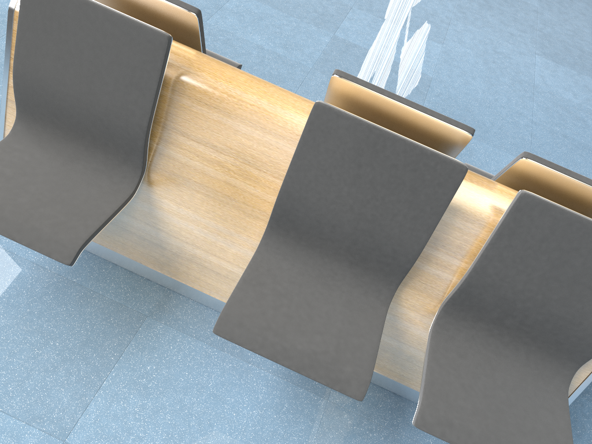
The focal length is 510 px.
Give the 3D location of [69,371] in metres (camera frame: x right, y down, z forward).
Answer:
(-0.76, 0.50, 1.72)

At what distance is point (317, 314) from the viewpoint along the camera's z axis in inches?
64.5

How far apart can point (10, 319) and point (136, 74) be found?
37.8 inches

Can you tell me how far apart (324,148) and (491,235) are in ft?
1.88

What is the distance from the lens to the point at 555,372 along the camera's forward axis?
5.63ft

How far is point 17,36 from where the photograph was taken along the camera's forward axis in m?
1.63

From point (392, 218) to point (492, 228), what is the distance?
0.32m

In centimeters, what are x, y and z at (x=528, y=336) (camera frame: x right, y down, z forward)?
(77, 38, 169)

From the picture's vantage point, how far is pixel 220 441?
170cm

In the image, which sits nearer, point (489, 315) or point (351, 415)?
point (489, 315)

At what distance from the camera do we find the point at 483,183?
1627mm

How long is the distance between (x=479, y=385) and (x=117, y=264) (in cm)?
139

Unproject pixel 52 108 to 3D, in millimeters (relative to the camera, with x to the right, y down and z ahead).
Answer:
(-816, -381, 1721)

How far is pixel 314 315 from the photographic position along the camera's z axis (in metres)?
1.63

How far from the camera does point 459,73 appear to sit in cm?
365

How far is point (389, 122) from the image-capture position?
1.73m

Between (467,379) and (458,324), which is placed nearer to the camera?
(467,379)

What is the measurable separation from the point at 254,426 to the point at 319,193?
0.84 metres

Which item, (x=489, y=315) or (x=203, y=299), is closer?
(x=489, y=315)

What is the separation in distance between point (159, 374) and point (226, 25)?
7.67 feet

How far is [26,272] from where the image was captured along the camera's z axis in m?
1.91

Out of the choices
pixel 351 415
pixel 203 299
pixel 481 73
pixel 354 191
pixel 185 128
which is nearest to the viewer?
pixel 354 191

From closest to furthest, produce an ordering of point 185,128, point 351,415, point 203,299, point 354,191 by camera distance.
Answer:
point 354,191 → point 185,128 → point 351,415 → point 203,299
